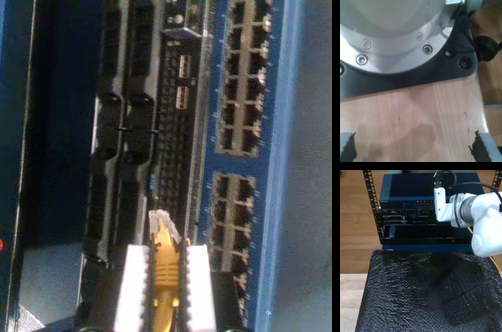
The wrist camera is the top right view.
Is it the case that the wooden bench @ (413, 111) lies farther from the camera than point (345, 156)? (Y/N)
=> Y.
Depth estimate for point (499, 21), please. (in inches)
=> Around 42.0 in.
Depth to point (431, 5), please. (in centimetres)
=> It's 8.3 cm away.
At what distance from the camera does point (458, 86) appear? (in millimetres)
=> Close to 188 mm.
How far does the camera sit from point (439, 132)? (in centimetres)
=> That's 18.1 cm.
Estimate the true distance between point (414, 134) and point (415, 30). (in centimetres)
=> The distance is about 10.6 cm.
